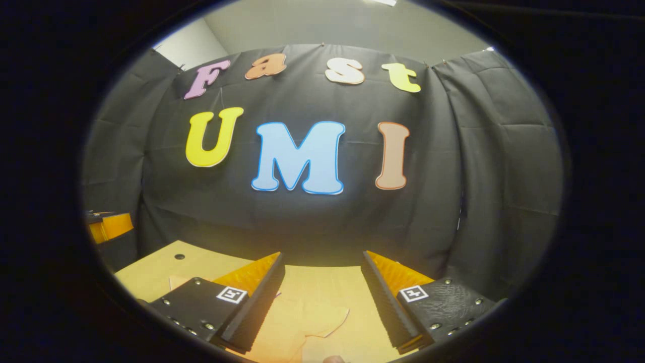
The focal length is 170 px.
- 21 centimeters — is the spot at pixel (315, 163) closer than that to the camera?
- no
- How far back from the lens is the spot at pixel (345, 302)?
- 30 centimeters
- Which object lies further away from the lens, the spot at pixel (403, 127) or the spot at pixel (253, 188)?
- the spot at pixel (253, 188)
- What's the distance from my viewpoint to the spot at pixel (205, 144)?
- 42 centimeters
